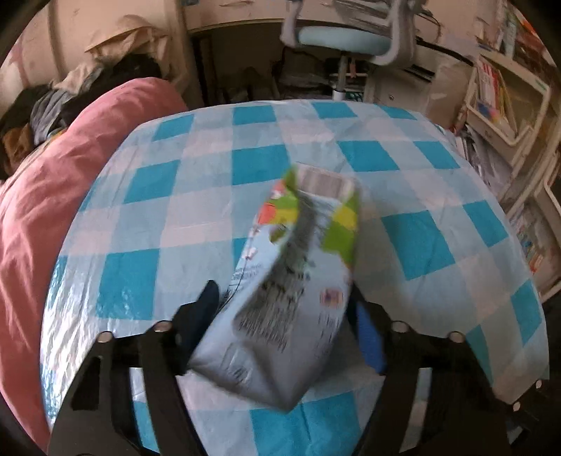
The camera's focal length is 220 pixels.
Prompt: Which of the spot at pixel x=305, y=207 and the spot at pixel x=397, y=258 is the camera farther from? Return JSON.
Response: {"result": "spot at pixel x=397, y=258"}

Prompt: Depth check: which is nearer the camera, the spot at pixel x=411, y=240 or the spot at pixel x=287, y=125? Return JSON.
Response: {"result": "spot at pixel x=411, y=240"}

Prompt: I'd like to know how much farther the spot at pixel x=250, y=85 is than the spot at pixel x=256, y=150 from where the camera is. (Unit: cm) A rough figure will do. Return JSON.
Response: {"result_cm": 82}

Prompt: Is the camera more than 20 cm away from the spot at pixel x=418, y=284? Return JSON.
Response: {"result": false}

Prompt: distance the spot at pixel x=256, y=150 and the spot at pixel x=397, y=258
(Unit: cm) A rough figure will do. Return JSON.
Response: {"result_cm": 16}

